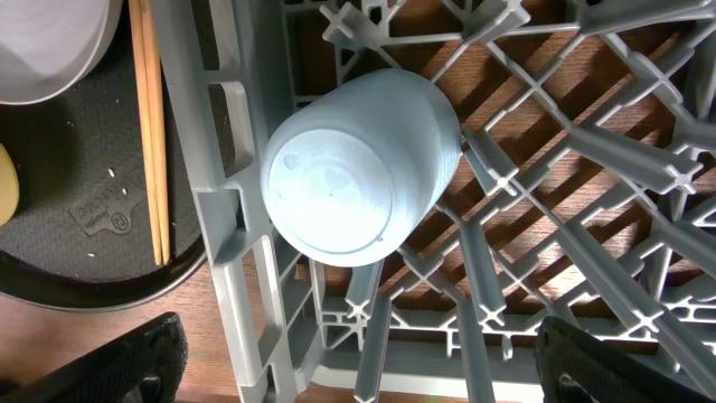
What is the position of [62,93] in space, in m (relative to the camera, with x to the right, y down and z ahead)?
(-0.198, -0.072, 0.243)

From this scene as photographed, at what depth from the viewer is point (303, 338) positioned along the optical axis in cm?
23.5

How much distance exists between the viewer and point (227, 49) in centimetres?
15.0

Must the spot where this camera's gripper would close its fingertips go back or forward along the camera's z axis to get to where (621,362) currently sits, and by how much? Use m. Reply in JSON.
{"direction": "back", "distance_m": 0.027}

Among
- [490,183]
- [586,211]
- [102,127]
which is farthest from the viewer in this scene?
[102,127]

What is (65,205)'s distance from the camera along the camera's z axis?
0.276 meters

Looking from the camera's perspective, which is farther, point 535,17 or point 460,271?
point 460,271

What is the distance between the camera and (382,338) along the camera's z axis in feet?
0.680

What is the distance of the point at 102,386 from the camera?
66 millimetres

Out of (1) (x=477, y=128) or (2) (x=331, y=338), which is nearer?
(1) (x=477, y=128)

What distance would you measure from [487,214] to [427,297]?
2.96 inches

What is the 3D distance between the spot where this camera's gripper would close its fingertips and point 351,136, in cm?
5.7

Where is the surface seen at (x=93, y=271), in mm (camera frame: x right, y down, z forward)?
(-214, 58, 294)

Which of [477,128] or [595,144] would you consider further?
[477,128]

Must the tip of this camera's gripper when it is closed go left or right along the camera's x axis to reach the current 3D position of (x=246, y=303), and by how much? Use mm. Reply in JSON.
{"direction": "left", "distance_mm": 47}

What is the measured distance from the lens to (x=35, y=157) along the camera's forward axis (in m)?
0.266

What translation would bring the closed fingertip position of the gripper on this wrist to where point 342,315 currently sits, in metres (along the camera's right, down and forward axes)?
(-0.008, 0.044, 0.154)

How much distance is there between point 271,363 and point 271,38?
6.36 inches

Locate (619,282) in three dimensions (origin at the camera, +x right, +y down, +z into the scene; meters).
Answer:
(0.108, 0.034, 0.147)

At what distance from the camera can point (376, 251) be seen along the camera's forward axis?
0.123 m

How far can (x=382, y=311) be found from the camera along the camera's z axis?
8.97 inches

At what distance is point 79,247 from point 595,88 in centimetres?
37.3

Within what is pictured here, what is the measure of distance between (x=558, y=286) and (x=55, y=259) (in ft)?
1.255

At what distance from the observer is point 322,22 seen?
0.646ft

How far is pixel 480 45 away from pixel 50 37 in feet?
0.866

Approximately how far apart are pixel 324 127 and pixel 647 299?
134 mm

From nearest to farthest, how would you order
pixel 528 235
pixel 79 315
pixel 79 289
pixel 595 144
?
1. pixel 595 144
2. pixel 528 235
3. pixel 79 289
4. pixel 79 315
